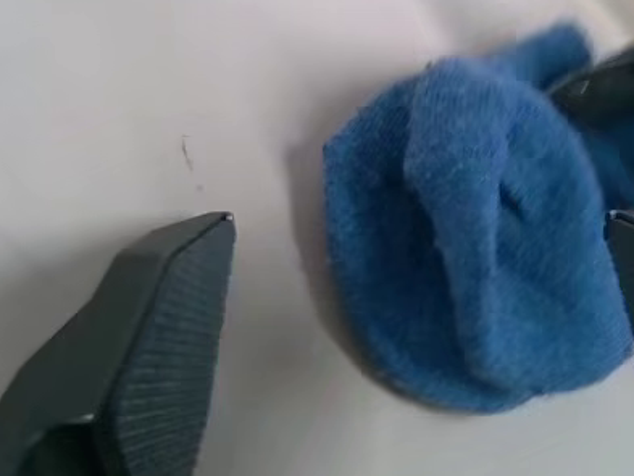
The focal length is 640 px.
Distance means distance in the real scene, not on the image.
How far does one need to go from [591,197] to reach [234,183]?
0.076 metres

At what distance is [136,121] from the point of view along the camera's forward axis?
102mm

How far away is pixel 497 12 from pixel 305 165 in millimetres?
114

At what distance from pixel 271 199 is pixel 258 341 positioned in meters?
0.026

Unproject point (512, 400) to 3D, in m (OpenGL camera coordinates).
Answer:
(0.037, -0.031, -0.121)

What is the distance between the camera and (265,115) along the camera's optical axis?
0.119 m

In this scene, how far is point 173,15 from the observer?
0.377 feet

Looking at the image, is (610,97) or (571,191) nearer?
(571,191)

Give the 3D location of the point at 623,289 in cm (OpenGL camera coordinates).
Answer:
(4.8, -0.8, -9.7)

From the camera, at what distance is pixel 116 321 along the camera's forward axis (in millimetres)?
72

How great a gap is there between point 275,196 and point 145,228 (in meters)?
0.026

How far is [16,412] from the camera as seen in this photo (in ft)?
0.210

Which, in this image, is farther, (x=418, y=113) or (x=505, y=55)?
(x=505, y=55)

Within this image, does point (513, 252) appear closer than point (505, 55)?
Yes

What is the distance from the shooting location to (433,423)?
11.3 cm

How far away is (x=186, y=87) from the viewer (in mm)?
111

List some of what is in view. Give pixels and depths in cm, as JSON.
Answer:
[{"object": "bunched sock", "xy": [491, 249], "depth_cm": 11.3}]

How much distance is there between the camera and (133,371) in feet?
0.216
